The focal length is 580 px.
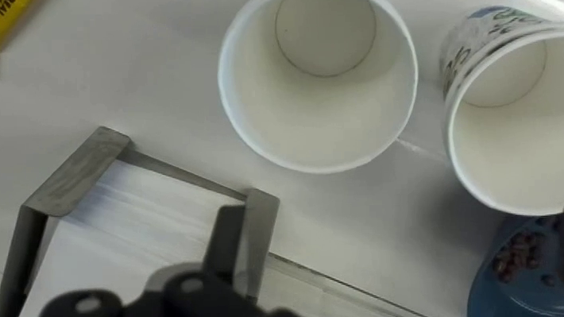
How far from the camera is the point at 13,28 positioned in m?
0.388

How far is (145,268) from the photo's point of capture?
35.5 centimetres

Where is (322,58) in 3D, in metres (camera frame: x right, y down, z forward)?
(0.026, -0.064, 0.369)

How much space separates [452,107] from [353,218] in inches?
7.38

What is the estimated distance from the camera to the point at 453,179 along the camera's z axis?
40.3 centimetres

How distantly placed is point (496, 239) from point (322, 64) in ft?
0.555

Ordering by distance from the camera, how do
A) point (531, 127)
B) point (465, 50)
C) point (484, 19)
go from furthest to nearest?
point (531, 127) → point (484, 19) → point (465, 50)

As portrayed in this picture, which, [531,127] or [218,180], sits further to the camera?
[218,180]

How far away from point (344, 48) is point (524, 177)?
0.135 m

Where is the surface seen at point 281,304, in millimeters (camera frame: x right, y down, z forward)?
(0, 106, 424)

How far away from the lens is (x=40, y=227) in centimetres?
34.6

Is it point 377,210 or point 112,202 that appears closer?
point 112,202

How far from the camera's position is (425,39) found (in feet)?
1.189

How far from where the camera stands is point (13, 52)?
0.395m

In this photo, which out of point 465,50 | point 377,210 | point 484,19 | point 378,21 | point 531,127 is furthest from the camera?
point 377,210

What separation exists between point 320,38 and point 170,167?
0.144 m

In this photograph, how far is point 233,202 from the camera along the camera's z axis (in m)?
0.409

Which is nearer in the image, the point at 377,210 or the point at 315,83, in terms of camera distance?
the point at 315,83

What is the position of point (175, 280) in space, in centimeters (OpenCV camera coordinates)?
(-2.1, 2.4, 11.7)

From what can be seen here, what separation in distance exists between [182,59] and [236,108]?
5.17 inches

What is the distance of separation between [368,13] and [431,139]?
0.323 feet

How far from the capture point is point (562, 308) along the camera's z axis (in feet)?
1.431

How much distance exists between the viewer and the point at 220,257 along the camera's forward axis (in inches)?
5.07
